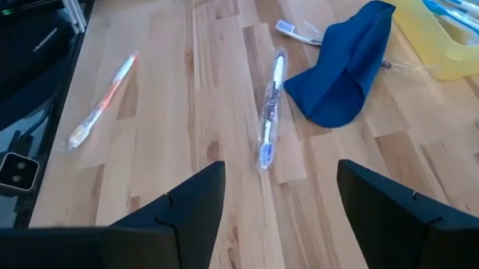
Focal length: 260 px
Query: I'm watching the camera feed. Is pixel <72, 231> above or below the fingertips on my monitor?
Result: below
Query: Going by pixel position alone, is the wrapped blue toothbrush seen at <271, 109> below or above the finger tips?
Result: above
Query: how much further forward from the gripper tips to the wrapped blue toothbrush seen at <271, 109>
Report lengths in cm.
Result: 23.5 cm
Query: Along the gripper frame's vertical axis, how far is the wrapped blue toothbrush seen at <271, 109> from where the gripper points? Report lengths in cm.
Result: down: 4.6 cm
